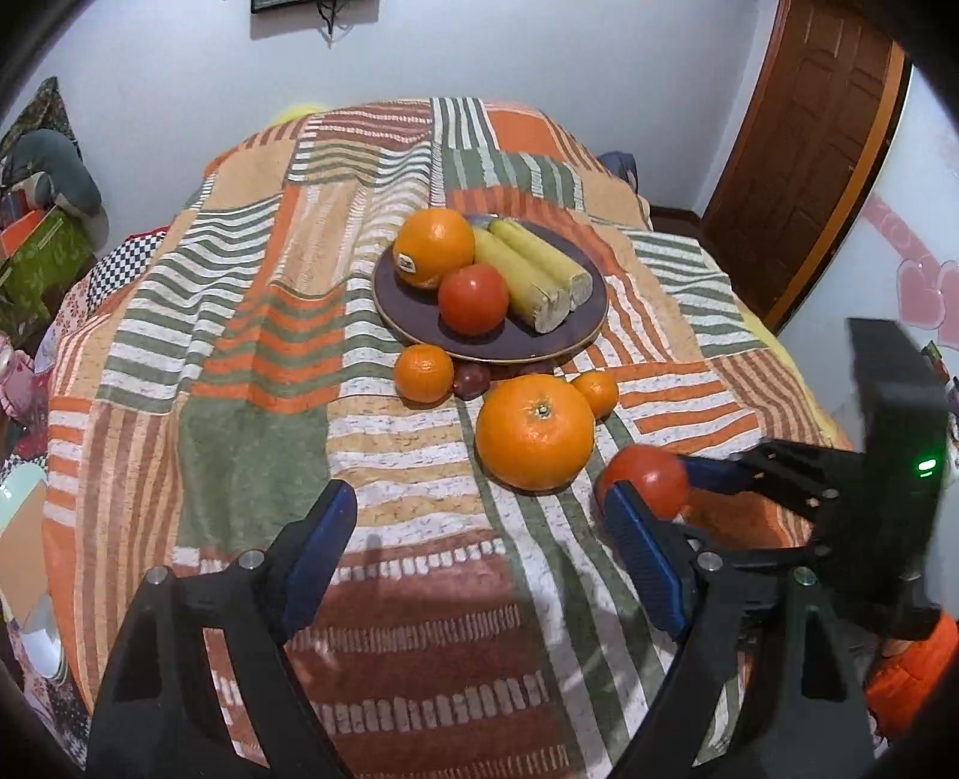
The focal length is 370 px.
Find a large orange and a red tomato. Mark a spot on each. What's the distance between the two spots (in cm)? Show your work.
Large orange: at (534, 425), depth: about 17.3 cm
Red tomato: at (474, 296), depth: about 23.4 cm
Difference across the image: about 8.2 cm
Depth difference = 23.4 - 17.3 = 6.1 cm
Distance = sqrt(difference across the image^2 + depth difference^2) = sqrt(8.2^2 + 6.1^2) = 10.2 cm
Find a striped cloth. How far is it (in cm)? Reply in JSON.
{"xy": [480, 637], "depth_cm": 13.4}
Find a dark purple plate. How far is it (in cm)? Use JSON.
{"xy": [407, 309], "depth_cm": 26.3}
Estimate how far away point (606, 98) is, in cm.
112.0
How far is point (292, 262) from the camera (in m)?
0.278
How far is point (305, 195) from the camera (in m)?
0.348
